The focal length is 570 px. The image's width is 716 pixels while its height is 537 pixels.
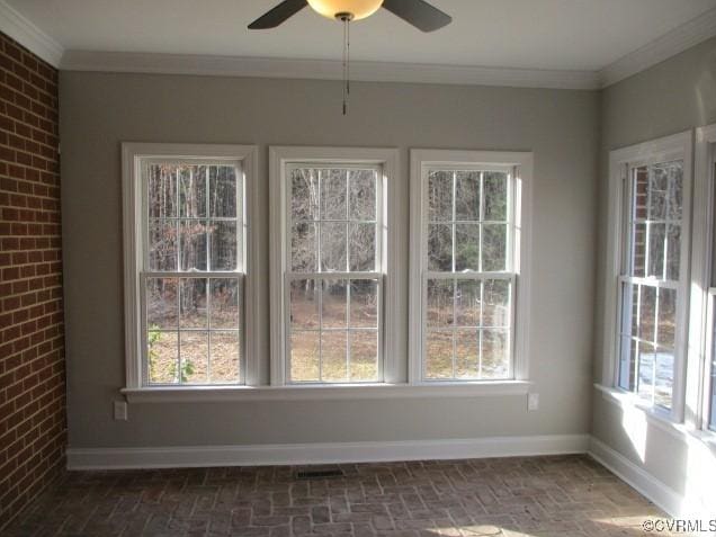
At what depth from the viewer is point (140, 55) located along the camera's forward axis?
3.70 m

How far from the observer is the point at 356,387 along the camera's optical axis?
13.1 ft

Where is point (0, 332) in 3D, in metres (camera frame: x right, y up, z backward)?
(-1.90, -0.34, -3.03)

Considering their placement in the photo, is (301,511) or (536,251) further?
(536,251)

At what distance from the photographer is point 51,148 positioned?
3.64 m

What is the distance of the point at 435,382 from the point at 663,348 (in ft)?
4.88

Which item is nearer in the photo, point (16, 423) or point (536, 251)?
point (16, 423)

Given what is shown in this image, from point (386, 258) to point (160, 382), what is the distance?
1797 mm

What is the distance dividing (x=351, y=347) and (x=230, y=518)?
1.38 m

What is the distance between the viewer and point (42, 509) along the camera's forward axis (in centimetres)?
329

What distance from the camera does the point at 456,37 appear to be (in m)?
3.38

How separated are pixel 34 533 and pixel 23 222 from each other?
5.58 ft

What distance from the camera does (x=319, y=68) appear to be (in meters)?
3.83

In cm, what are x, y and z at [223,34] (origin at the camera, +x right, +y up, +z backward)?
(-79, 137, -333)

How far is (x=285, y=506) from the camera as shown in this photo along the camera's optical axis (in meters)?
3.36

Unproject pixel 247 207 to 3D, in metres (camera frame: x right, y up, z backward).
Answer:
(-0.75, 0.41, -3.87)

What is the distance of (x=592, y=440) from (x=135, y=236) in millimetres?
3544

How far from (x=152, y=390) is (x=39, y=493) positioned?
86 cm

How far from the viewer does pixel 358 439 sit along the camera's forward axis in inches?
159

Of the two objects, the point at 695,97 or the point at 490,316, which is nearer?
the point at 695,97

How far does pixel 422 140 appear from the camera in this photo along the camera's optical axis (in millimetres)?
3982
